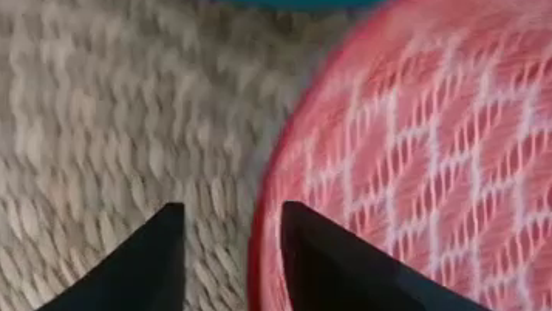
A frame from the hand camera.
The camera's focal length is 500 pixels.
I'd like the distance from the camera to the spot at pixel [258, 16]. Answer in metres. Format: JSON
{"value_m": 0.148}
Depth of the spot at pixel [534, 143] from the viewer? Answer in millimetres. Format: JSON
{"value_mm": 153}
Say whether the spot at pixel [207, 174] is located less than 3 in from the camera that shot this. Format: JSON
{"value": false}
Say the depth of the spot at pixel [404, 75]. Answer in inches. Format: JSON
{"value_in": 5.4}
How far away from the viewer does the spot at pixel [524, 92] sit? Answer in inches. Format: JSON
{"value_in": 5.8}
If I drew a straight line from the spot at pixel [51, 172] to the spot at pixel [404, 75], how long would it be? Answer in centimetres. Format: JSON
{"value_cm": 10.2}
